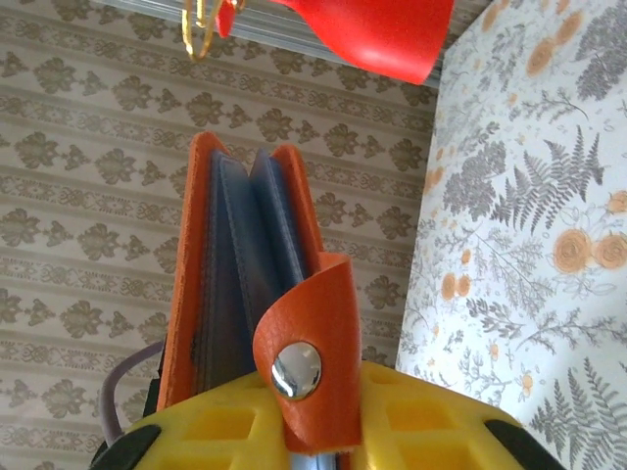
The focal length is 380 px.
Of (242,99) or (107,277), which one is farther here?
(242,99)

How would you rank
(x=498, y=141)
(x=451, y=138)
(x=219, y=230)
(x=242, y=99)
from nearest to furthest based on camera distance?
(x=219, y=230) → (x=498, y=141) → (x=451, y=138) → (x=242, y=99)

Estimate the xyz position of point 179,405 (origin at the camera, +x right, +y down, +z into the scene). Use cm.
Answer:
(-2.5, 3.1, 7.0)

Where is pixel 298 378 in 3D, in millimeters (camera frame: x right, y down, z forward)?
(-3, 25, 65)

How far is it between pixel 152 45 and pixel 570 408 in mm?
834

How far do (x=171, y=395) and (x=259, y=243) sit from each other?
3.8cm

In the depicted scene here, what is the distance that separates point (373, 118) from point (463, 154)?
0.260 metres

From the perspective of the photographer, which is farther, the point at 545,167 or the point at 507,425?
the point at 545,167

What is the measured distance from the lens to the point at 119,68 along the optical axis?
712 mm

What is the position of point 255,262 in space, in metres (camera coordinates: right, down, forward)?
(-0.014, 0.006, 0.088)

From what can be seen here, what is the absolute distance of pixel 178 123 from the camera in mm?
723

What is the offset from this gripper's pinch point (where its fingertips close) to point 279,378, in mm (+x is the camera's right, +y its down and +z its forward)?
(-8, -11, -27)

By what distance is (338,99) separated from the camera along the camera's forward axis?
77.1cm

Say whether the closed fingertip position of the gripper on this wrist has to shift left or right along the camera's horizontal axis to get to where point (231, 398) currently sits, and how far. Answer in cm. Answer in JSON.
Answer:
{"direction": "left", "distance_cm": 1.7}

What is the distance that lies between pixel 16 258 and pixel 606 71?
88.1 centimetres

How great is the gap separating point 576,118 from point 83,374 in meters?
0.820

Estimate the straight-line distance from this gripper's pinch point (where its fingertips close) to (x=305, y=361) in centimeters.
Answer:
3.1

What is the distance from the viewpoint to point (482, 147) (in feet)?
1.710

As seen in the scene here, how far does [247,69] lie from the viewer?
74.6 centimetres

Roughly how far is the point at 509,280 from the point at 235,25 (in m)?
0.656

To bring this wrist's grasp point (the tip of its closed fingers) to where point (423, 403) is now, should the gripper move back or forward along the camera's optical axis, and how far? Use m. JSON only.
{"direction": "back", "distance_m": 0.023}

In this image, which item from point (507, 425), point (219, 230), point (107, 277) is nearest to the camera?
point (507, 425)

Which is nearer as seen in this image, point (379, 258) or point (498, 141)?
point (498, 141)

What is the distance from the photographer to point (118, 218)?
699 mm

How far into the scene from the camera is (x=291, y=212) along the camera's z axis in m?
0.091

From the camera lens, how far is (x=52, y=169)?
0.688 m

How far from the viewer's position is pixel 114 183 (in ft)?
2.299
